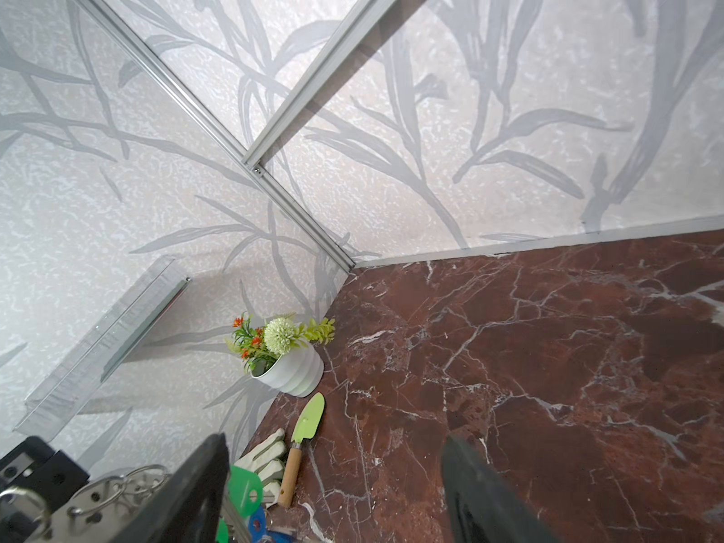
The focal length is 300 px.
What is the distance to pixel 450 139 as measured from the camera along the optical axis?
1.560 feet

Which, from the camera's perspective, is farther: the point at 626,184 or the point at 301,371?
the point at 301,371

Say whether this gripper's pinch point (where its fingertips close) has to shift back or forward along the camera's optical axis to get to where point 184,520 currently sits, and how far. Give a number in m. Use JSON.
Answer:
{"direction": "back", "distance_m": 0.030}

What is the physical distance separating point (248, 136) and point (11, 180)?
46.2 cm

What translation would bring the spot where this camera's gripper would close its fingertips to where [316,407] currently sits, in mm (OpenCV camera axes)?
(-81, 199, 500)

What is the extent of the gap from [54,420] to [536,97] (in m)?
0.843

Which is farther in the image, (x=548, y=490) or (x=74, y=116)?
(x=74, y=116)

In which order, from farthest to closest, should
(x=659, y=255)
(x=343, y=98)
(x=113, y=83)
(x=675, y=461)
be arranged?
(x=113, y=83)
(x=343, y=98)
(x=659, y=255)
(x=675, y=461)

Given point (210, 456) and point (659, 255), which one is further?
point (659, 255)

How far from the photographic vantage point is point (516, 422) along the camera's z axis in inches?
14.11

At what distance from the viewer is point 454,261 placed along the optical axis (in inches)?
23.65

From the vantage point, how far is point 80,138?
0.581 metres

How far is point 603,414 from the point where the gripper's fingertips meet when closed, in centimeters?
33.6

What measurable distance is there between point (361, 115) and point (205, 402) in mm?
689

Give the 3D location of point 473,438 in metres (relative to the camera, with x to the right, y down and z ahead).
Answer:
(0.130, 0.185, 0.378)

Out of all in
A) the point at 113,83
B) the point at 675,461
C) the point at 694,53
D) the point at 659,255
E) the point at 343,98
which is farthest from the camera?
the point at 113,83

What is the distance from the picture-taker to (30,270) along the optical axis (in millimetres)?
528

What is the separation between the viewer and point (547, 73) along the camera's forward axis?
1.180 ft

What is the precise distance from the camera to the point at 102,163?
601 mm

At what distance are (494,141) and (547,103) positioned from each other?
2.88 inches

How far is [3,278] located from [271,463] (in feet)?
1.971

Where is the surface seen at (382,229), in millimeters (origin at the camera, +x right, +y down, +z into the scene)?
(43, -92, 736)

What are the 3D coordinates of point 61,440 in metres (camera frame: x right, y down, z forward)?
(-0.601, 0.316, 0.546)

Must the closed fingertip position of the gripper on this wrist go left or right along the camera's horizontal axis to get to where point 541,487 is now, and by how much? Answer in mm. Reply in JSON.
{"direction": "right", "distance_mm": 181}

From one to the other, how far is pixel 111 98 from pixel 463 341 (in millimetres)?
842

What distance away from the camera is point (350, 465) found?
0.462 meters

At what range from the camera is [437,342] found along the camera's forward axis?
506 millimetres
